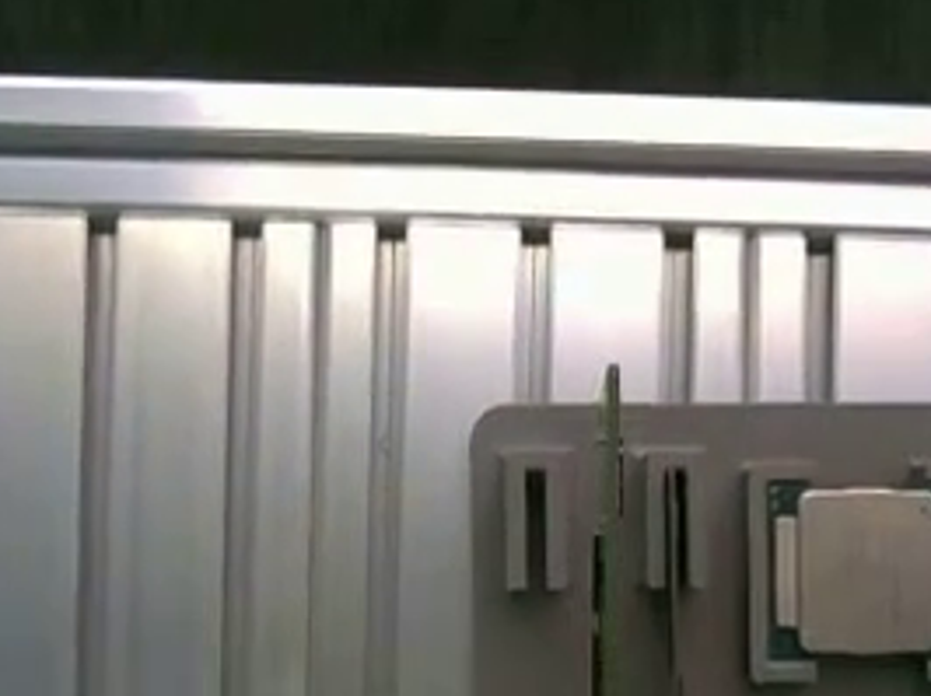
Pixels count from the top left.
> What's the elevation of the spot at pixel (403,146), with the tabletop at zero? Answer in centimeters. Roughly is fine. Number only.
0
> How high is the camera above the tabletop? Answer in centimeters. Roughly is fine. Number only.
38
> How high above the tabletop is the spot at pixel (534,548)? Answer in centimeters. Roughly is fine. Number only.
2
